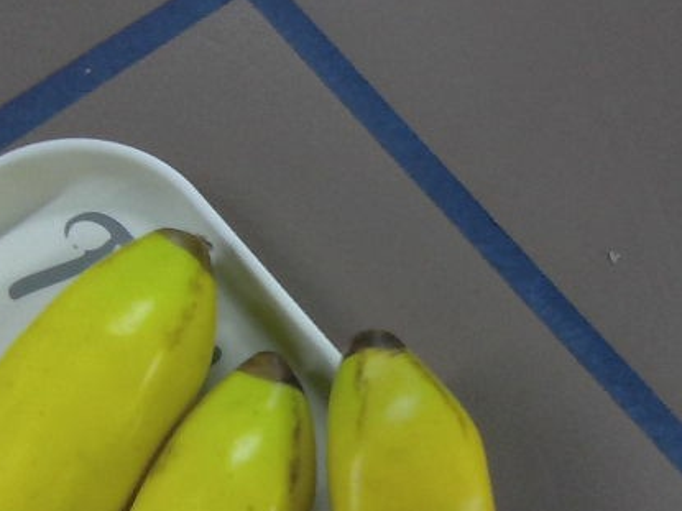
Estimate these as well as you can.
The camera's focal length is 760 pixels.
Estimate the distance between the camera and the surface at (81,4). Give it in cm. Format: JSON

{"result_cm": 21}

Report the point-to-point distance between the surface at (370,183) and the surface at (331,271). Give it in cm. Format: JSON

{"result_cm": 3}

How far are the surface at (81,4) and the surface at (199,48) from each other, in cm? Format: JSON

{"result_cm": 3}

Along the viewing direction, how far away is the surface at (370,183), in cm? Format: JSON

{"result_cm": 20}

